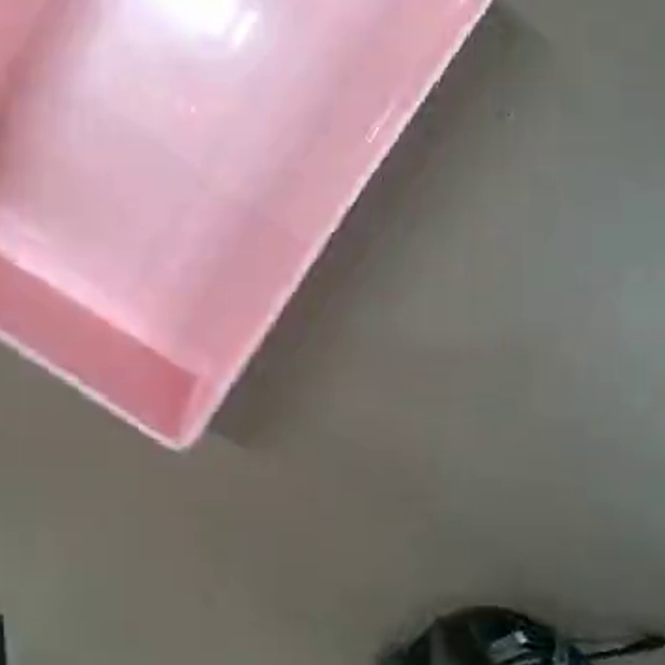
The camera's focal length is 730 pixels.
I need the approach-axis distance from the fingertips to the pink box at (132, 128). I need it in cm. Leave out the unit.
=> 33.8
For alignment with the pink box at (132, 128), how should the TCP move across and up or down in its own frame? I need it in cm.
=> left: 8.2; up: 18.1
